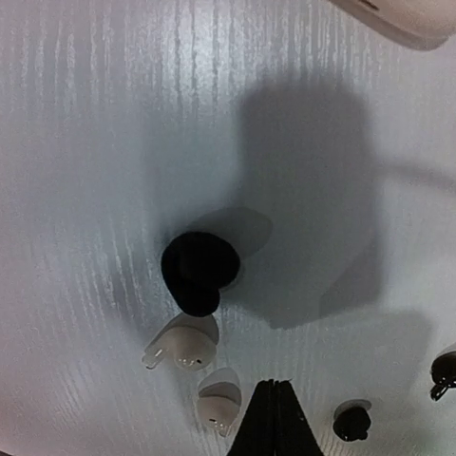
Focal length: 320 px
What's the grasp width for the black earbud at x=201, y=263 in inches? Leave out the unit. 0.8
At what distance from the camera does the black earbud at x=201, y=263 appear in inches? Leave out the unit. 3.6
